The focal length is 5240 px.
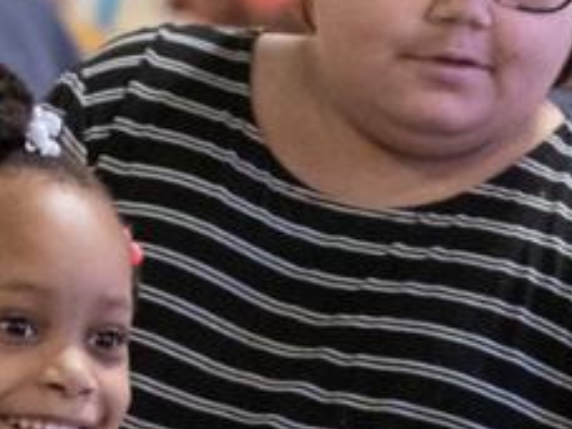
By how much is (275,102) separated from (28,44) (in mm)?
2487

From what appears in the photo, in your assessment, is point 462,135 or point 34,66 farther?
point 34,66

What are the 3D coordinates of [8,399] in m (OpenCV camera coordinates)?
(-0.17, 0.12, 3.27)

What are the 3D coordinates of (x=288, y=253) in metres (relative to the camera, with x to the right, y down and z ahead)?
(0.00, 0.03, 3.91)

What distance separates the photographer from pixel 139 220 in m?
4.00

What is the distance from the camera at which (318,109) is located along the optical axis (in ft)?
13.2

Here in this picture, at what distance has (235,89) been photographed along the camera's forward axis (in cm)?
409

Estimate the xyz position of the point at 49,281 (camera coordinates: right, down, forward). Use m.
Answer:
(-0.15, 0.04, 3.31)

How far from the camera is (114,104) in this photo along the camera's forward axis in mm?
4105

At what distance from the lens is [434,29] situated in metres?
3.80

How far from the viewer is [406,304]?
12.6ft

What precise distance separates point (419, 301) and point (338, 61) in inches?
8.2

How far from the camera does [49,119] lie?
136 inches

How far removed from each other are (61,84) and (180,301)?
32 centimetres

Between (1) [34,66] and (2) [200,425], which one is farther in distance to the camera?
(1) [34,66]

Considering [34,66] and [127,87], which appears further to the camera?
[34,66]

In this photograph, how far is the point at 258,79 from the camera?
4.10m

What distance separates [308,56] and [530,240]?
33 centimetres

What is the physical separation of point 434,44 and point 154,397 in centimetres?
34

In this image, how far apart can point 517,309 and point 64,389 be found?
617 mm

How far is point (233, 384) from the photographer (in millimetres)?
3861
